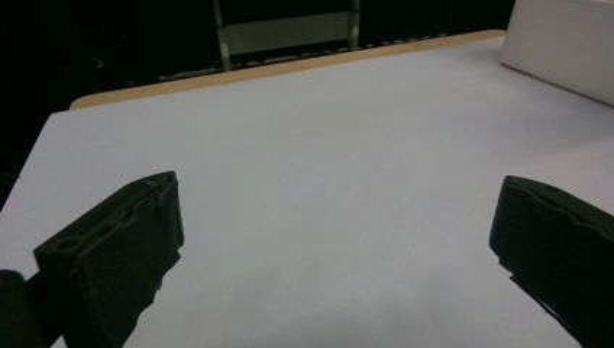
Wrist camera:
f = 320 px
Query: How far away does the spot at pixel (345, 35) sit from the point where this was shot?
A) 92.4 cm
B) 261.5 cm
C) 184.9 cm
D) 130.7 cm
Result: C
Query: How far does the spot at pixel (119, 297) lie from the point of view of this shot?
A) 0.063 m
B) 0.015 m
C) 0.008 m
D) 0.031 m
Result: A
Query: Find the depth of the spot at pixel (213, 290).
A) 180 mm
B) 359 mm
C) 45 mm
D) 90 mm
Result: A
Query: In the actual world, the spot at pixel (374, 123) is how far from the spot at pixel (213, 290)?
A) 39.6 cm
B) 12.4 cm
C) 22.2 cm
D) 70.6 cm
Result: C
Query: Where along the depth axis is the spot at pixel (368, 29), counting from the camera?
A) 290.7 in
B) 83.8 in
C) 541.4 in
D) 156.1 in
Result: B
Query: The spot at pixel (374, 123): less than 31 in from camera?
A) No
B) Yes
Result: B
